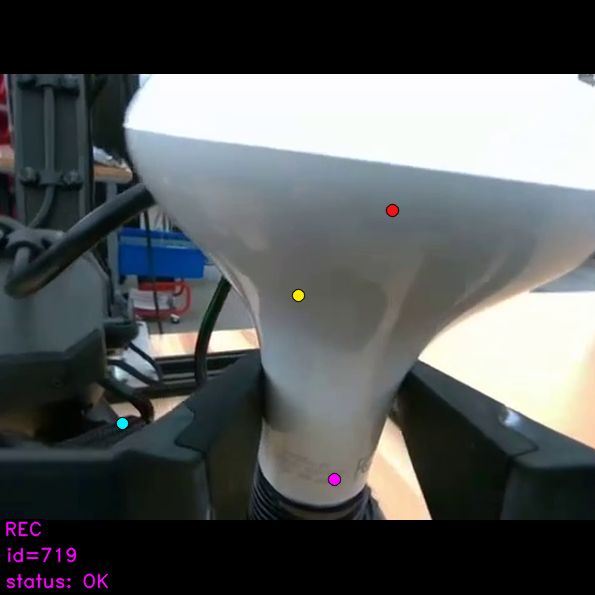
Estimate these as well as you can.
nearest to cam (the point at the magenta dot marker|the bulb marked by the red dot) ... the bulb marked by the red dot
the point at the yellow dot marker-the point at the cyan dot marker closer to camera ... the point at the yellow dot marker
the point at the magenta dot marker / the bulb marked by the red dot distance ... 74 millimeters
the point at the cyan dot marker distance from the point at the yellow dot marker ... 184 millimeters
